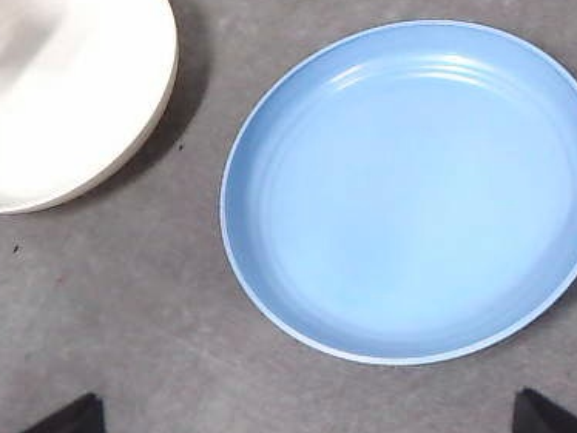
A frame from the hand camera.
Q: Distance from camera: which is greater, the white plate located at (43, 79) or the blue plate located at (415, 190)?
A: I'd go with the white plate.
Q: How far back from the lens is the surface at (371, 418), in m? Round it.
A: Somewhere near 0.33m.
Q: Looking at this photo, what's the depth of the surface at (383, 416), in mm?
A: Somewhere near 333mm.
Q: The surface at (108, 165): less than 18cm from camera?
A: No.
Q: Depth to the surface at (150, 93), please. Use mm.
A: Roughly 456mm.
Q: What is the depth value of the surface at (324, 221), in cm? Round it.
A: About 38cm from the camera.
